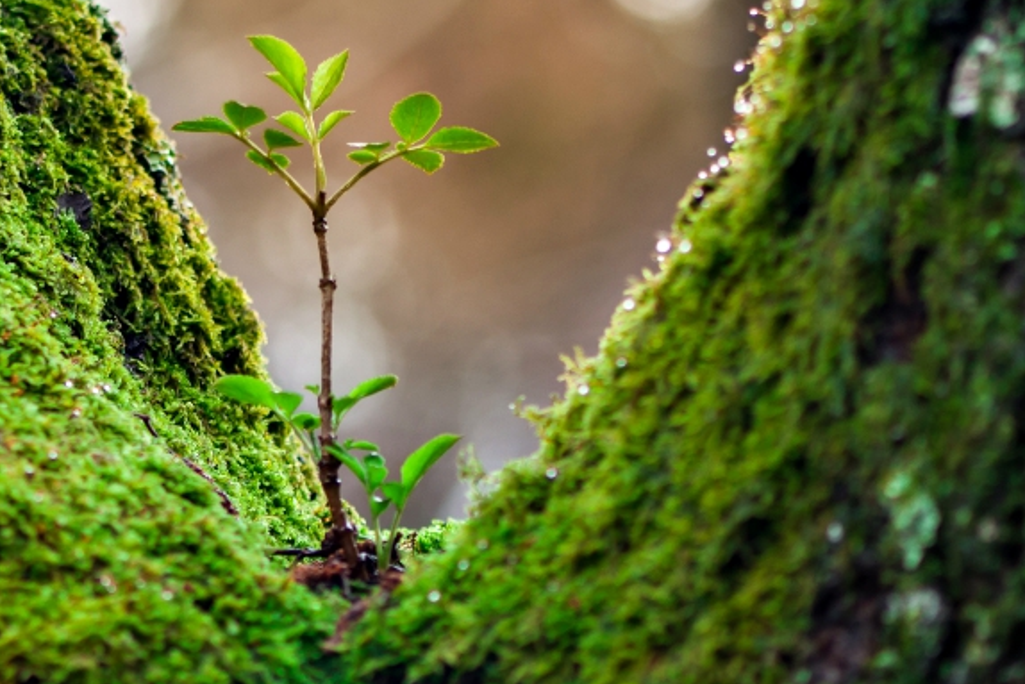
Q: Distance of the spot at pixel (74,563) from camera < 13 cm?
A: No
Q: depth from camera for the small sprout
Measure in centimetres. Just the number.
A: 32.4
Q: What's the length of the vector from the small sprout seen at (324,202) to the plant stem seen at (325,402), in centimetres? Just the number.
A: 4.8
Q: Give me the range from the camera to the plant stem seen at (325,402). Measure in centimetres. Just the number.
A: 30.5
